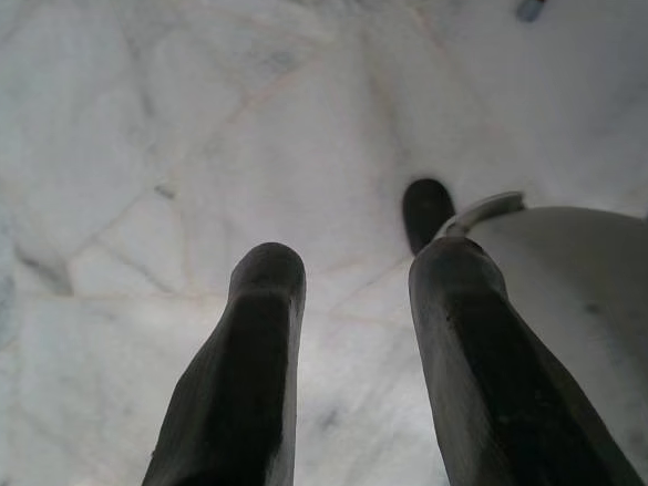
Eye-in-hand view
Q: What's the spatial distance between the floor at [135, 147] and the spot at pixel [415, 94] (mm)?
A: 404 millimeters
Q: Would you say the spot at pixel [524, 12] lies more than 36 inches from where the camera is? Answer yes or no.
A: no
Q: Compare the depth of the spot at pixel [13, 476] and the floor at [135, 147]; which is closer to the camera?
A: the floor at [135, 147]
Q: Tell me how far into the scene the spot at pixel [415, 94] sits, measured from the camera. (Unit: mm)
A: 585 millimeters
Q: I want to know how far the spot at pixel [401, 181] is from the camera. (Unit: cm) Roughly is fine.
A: 60 centimeters
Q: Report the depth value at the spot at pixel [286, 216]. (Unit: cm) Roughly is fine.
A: 63 centimeters
